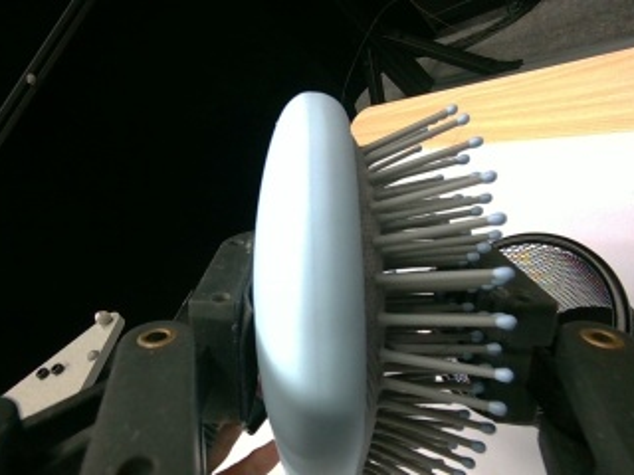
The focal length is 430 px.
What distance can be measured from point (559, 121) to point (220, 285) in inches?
15.34

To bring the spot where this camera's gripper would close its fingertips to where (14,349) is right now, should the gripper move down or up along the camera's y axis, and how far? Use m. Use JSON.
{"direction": "down", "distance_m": 0.253}

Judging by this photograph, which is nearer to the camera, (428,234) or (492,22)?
(428,234)

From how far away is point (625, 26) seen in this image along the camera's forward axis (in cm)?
113.1

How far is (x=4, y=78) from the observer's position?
35.40 inches

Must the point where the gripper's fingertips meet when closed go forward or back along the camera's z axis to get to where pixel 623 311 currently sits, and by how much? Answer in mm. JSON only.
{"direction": "forward", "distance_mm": 57}

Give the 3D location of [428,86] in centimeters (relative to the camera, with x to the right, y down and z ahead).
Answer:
(40.4, -54.7, 155.1)

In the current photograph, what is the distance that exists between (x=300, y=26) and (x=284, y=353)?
147.6 centimetres

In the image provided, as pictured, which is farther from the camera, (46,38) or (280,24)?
(280,24)

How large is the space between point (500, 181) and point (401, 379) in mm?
327

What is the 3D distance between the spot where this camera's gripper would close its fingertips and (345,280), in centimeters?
4.7

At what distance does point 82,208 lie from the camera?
1.03m

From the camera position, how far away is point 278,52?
1324mm

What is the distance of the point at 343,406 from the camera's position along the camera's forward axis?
0.214 feet

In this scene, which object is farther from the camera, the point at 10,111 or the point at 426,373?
the point at 10,111

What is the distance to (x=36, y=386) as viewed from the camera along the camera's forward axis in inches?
6.57

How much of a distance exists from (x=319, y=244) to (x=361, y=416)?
0.03 m

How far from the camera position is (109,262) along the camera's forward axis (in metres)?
1.08

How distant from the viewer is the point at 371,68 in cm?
144.3

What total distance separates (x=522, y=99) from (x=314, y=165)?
42.0 cm

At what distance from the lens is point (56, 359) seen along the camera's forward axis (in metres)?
0.17

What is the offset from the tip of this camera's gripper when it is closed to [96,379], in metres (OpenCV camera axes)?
(-0.095, 0.050, 0.056)

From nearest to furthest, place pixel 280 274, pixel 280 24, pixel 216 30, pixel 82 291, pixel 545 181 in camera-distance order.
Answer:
pixel 280 274, pixel 545 181, pixel 82 291, pixel 216 30, pixel 280 24

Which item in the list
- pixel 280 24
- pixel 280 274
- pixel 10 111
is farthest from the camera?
pixel 280 24

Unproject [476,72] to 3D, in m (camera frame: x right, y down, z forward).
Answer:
(0.514, -0.533, 1.383)

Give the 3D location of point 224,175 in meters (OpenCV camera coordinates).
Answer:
(-0.266, -0.180, 1.244)

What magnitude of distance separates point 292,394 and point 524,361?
0.140ft
